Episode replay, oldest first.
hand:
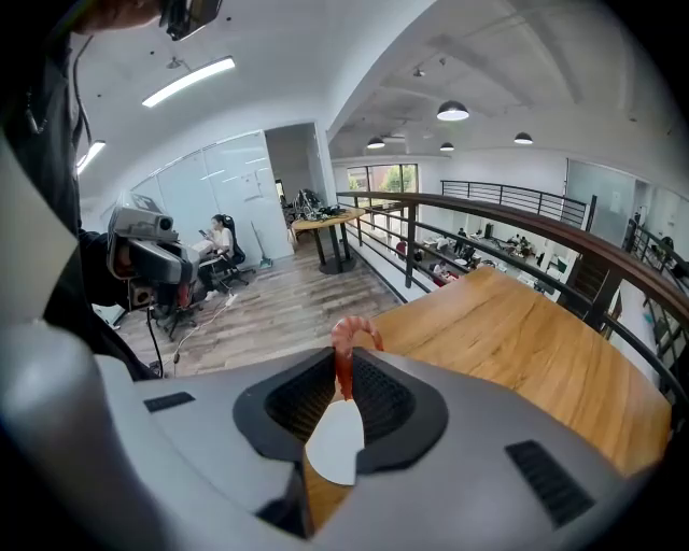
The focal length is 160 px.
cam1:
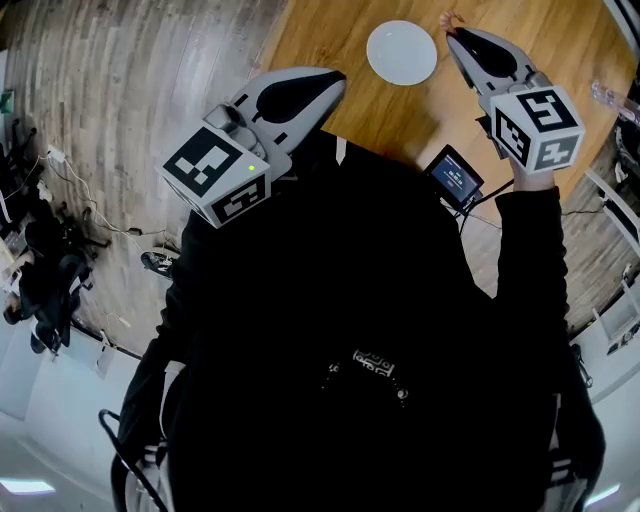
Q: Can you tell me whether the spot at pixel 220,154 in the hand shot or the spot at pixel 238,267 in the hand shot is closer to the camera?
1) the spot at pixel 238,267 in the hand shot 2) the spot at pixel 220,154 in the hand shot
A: 2
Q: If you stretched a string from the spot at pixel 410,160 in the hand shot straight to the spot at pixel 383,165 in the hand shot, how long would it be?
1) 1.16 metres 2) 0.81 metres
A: 2
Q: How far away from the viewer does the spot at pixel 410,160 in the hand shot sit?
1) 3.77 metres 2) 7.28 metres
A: 1
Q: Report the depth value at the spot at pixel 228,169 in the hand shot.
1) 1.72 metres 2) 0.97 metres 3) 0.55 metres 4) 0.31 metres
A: 1
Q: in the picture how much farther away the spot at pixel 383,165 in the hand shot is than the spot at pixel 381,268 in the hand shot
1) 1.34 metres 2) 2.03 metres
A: 2
